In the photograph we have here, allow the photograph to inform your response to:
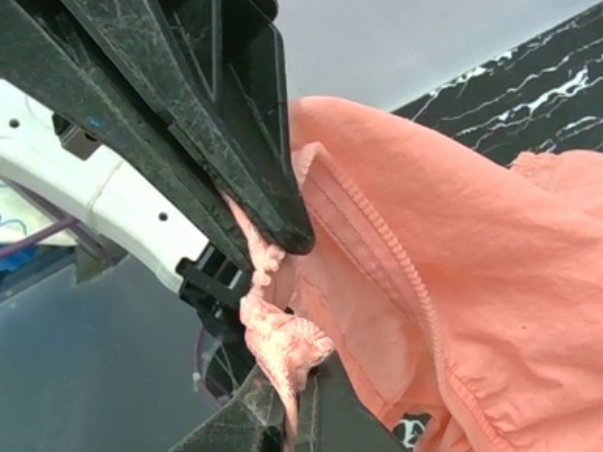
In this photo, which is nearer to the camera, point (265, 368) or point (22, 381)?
point (265, 368)

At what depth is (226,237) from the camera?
0.479 ft

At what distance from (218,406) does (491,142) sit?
1.141 feet

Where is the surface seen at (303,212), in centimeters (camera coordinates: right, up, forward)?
(0.1, 0.3, 15.3)

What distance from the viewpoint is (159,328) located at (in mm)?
715

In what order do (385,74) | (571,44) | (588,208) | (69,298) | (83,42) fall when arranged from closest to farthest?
(83,42) → (588,208) → (571,44) → (385,74) → (69,298)

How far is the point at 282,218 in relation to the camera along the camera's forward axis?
0.471 ft

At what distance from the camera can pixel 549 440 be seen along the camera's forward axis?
0.350 meters

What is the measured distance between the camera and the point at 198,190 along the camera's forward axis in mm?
146

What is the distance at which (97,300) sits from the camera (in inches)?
32.14

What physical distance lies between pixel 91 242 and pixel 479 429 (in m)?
0.614

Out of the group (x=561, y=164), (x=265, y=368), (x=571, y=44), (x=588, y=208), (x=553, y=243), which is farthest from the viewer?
(x=571, y=44)

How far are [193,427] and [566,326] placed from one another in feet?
1.266

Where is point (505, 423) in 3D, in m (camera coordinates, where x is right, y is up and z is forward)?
(0.106, -0.102, 0.338)

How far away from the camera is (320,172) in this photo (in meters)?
0.211

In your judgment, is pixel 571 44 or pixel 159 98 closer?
pixel 159 98

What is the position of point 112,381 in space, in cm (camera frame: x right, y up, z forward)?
(-19.6, -16.2, 70.1)

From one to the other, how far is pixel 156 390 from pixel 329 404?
588mm

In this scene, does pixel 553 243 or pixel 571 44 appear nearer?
pixel 553 243

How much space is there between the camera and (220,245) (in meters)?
0.148

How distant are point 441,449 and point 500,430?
98mm

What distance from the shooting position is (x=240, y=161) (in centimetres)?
14.2

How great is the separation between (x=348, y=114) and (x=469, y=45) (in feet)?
1.813
